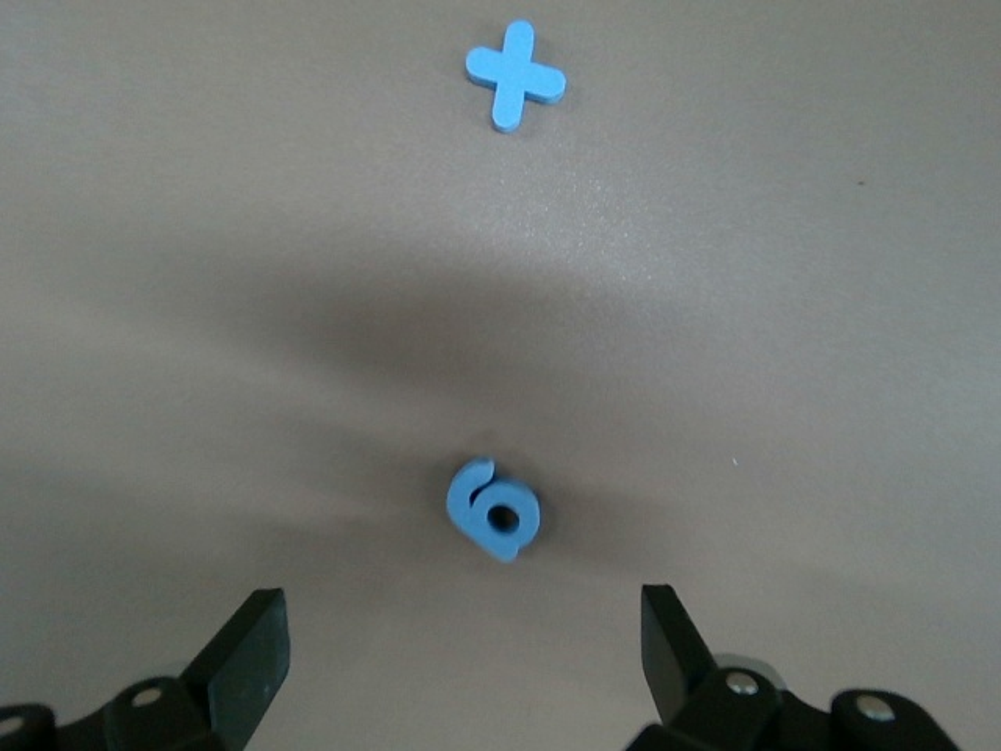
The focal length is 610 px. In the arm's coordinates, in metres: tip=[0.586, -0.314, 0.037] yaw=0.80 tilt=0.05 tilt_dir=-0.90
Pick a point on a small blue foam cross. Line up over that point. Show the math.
Small blue foam cross: at (509, 71)
Spot straight below the gripper: (471, 538)
Error right in the image: about 0.014 m
Error up in the image: about 0.146 m
Image right, in the arm's axes = (cos(yaw), sin(yaw)) = (cos(0.80), sin(0.80)) = (0.697, 0.717)
Image up, in the arm's axes = (-sin(yaw), cos(yaw)) = (-0.717, 0.697)
Move = error right * image right + error up * image up = 0.014 * (0.697, 0.717) + 0.146 * (-0.717, 0.697) = (-0.095, 0.112) m
Goal = tip + move = (0.586, -0.314) + (-0.095, 0.112) = (0.491, -0.202) m
Length of the move = sqrt((-0.095)^2 + 0.112^2) = 0.147 m
Lined up before the move (within 0.02 m)? 0.147 >= 0.02, so no
